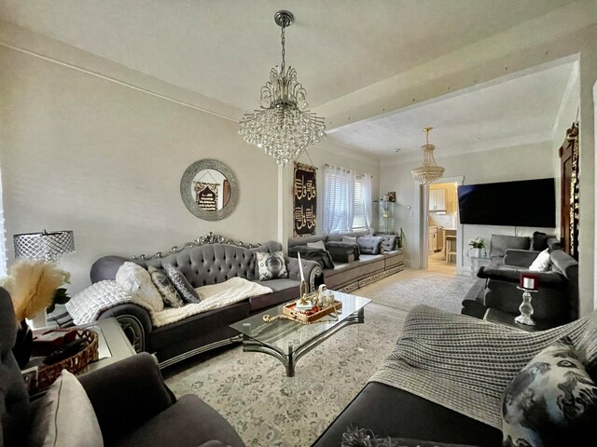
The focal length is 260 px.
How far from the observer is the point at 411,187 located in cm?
623

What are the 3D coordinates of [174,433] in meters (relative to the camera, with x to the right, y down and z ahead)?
(-0.49, 0.84, 1.02)

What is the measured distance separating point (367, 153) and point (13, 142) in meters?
5.73

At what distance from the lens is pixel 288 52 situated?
236 cm

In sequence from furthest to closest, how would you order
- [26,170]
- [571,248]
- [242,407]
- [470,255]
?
[470,255] > [571,248] > [26,170] > [242,407]

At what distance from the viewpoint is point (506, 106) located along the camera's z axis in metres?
3.48

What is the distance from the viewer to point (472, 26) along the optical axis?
2.05m

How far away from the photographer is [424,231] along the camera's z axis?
6.19 meters

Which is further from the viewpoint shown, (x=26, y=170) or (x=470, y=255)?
(x=470, y=255)

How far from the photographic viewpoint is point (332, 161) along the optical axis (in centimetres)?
536

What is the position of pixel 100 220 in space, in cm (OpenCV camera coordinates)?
(-193, -3, 250)

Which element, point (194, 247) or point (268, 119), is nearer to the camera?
point (268, 119)

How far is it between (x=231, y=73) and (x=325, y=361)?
9.79 feet

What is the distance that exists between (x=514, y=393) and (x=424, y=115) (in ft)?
12.3

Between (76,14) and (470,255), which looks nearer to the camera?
(76,14)

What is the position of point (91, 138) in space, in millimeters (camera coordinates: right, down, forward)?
(-1952, -806, 2430)

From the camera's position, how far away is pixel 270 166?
406 cm

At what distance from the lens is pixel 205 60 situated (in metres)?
2.47

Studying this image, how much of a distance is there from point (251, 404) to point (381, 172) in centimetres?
624

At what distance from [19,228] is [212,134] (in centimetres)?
207

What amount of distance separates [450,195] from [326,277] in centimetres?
631

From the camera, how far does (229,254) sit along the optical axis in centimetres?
333

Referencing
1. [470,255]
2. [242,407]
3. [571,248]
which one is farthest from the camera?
[470,255]
